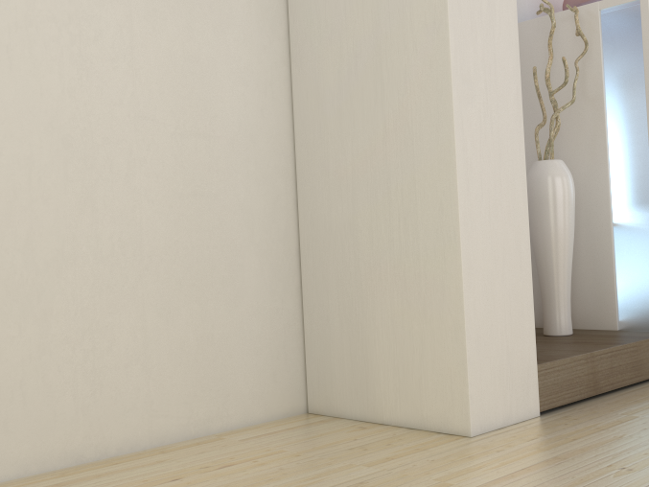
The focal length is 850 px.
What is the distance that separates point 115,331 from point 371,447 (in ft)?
2.66

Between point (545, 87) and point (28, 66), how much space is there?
7.44 ft

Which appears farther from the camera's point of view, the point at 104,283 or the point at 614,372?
the point at 614,372

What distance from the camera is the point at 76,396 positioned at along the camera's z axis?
2419mm

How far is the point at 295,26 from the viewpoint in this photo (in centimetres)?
295

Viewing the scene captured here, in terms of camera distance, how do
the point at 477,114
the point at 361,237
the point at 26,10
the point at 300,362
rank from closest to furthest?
the point at 26,10, the point at 477,114, the point at 361,237, the point at 300,362

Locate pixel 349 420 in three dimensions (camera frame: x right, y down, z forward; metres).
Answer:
(0.08, 0.58, 2.80)

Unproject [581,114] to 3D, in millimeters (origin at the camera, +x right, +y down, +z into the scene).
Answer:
(1109, -557, 3604)

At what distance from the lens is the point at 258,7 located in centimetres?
291

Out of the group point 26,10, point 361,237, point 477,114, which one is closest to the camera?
point 26,10

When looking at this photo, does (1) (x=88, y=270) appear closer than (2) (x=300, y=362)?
Yes

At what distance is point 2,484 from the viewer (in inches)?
88.6

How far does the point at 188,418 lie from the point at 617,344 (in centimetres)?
155

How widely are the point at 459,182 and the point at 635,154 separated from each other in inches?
52.8

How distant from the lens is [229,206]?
9.16 feet

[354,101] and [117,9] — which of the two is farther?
[354,101]

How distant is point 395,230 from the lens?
2633 mm

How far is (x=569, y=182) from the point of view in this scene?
3.41 metres

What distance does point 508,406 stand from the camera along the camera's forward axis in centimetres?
256

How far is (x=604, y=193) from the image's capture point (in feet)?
11.6

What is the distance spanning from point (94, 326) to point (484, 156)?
124cm

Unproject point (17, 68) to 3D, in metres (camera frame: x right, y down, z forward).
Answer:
(-0.83, -0.47, 2.34)

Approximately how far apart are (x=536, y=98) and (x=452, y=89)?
4.79 feet
